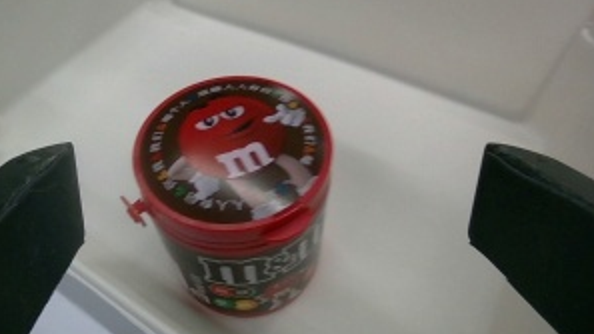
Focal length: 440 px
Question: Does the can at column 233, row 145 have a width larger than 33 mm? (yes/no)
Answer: Yes.

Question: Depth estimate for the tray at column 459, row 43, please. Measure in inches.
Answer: About 8.9 in.

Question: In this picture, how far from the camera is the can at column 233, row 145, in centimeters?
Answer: About 13.5 cm.

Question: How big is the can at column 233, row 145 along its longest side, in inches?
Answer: About 3.5 in.

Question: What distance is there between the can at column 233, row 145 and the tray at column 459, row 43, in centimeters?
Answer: About 15.5 cm.

